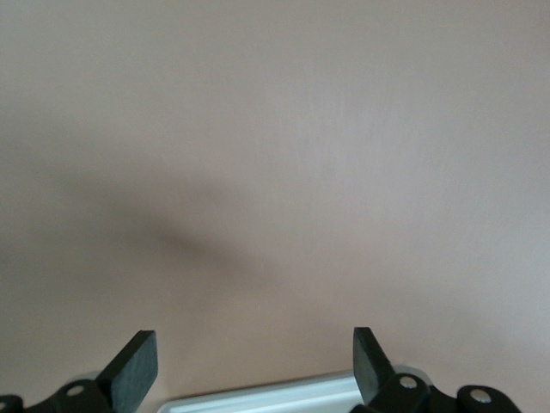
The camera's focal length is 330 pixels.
- sensor-to-brown table at column 284, row 146 distance: 32.6 cm
- front-most of pixel column 505, row 169, pixel column 264, row 42: pixel column 264, row 42
- pixel column 495, row 293 depth value: 38.5 cm
- 3D distance between pixel column 145, row 129 and the brown table at column 284, row 146: 13.1 cm
